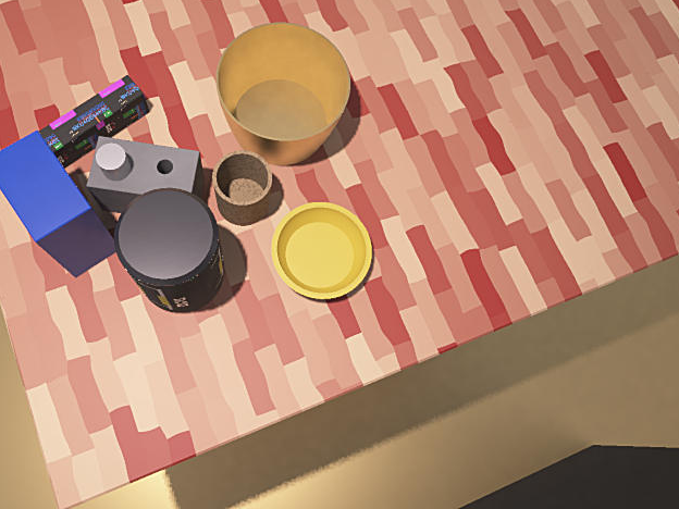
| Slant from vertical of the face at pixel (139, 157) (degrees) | 90° |
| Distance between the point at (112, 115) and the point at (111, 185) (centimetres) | 8.2 centimeters |
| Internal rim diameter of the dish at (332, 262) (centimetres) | 7.8 centimeters |
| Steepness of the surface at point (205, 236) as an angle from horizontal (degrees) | 0° |
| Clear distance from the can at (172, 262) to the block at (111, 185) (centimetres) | 0.9 centimeters |
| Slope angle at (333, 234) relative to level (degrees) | 0° |
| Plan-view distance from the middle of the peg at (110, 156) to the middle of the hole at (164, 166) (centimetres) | 3.9 centimeters |
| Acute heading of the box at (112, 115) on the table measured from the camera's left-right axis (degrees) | 41° |
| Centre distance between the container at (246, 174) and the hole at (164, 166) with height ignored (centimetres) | 6.4 centimeters |
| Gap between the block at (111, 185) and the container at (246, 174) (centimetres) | 1.4 centimeters |
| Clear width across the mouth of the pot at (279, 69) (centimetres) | 11.1 centimeters |
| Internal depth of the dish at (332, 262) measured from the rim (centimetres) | 1.7 centimeters |
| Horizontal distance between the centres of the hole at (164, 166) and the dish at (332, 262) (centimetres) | 14.5 centimeters |
